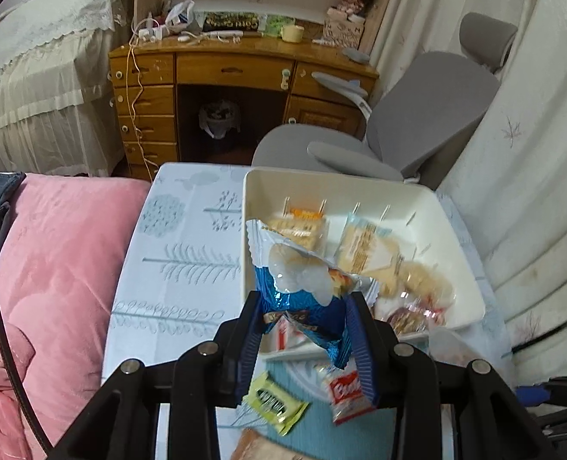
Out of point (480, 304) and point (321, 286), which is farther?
point (480, 304)

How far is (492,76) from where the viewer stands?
0.44m

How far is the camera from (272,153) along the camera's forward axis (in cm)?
87.5

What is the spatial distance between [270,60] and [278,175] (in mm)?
786

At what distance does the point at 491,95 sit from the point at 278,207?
54.5 centimetres

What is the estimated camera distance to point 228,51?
2.809 feet

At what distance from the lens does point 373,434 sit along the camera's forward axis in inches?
9.53

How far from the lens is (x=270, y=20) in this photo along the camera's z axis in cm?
110.7

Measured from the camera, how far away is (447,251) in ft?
1.19

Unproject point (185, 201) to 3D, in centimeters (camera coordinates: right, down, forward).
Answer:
(-16.6, -4.8, 42.3)

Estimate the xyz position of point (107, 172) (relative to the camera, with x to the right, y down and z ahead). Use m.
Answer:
(-0.960, -0.309, 1.186)

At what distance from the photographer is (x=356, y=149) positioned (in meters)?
0.96

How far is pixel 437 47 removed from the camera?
0.66m

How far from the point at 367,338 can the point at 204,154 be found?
1.57 m

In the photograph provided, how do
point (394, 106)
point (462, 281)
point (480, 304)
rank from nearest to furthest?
point (480, 304) < point (462, 281) < point (394, 106)

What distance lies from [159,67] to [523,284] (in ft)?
4.47

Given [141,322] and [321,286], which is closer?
[321,286]

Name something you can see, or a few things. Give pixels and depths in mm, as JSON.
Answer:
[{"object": "teal mat", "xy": [338, 449], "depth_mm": 228}, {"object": "blue-and-white snack bag", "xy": [299, 285], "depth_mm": 110}, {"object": "table", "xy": [183, 242], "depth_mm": 375}, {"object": "white bin", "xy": [256, 182], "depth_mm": 374}]
